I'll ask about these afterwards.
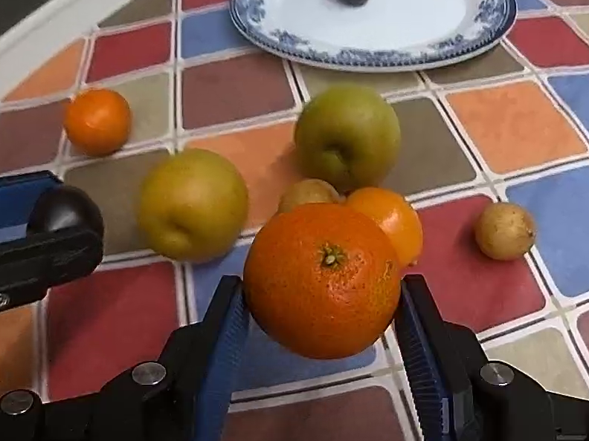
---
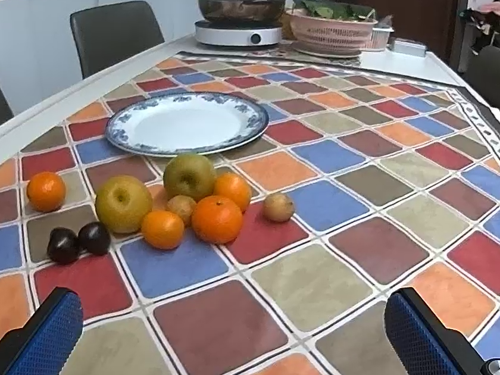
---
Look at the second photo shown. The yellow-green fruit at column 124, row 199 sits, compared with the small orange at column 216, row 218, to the left in the photo.
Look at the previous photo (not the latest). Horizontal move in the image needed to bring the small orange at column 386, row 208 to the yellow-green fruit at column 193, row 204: left.
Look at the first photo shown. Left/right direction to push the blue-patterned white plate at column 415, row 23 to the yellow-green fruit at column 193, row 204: left.
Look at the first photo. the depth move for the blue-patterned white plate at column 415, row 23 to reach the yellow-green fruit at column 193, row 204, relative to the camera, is closer
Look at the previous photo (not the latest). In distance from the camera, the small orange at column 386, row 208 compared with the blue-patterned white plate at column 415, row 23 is closer.
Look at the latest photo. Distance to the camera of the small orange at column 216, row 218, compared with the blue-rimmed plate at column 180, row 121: closer.
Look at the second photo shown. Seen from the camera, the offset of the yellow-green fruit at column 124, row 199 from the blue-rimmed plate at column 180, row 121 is 0 inches to the left, 4 inches down and 9 inches back.
